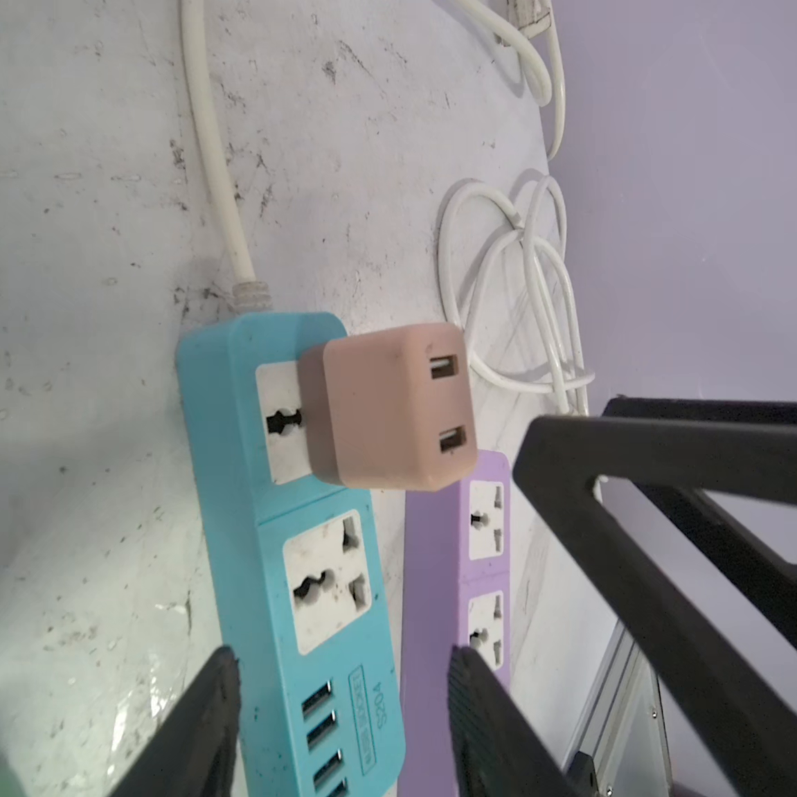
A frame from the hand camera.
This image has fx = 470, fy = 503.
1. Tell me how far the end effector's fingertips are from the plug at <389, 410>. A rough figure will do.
2 inches
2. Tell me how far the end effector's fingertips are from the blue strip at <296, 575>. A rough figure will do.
2 inches
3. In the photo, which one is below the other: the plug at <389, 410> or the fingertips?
the fingertips
